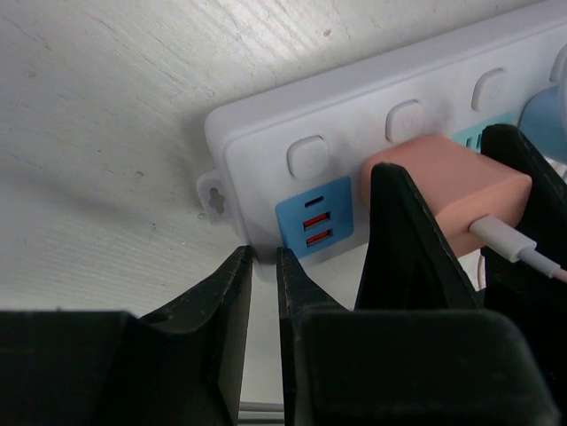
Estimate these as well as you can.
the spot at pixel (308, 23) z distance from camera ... 13.0 centimetres
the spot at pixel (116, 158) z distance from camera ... 13.2 centimetres
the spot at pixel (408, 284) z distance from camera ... 12.0 centimetres
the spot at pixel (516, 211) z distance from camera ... 12.7 centimetres
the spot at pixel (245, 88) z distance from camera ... 13.5 centimetres
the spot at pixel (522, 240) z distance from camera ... 11.6 centimetres
